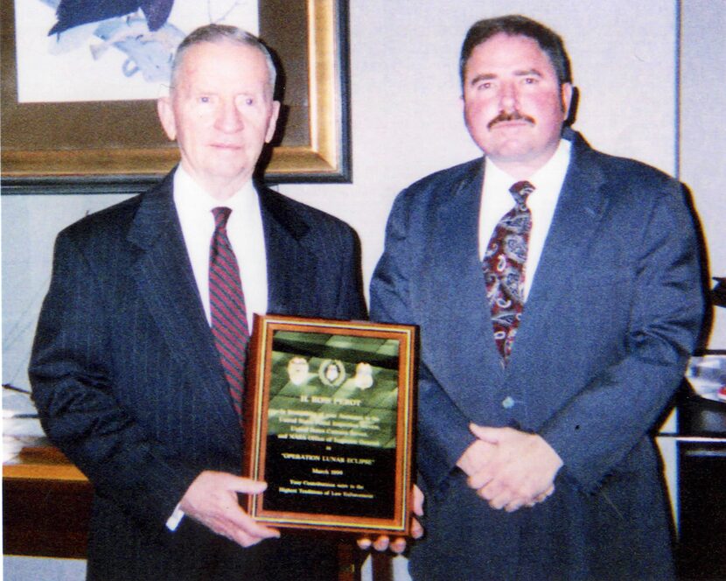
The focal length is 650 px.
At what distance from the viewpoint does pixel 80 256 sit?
1.25 metres

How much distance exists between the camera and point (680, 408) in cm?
158

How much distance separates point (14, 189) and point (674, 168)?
1.88m

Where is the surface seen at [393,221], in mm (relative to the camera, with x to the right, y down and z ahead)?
(66, -151, 1436)

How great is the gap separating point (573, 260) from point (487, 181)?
26 cm

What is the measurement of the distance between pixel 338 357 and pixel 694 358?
3.93 feet

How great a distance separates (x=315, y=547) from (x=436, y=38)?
52.8 inches

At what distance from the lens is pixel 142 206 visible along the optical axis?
1.31m

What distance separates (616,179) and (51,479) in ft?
4.89

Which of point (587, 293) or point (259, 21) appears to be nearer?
point (587, 293)

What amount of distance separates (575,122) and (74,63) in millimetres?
1400

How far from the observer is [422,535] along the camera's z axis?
136 centimetres

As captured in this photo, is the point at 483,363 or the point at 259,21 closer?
the point at 483,363

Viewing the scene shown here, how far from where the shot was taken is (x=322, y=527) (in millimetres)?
1153

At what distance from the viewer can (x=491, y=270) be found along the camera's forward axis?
130cm

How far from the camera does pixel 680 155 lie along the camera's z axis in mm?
1812

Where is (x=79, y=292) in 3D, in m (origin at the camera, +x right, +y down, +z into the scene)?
(-0.54, 0.00, 1.23)

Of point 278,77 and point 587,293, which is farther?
point 278,77

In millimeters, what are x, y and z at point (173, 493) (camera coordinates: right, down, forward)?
(-344, 369, 1184)

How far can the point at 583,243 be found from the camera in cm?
126

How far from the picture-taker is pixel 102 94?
1.83 m
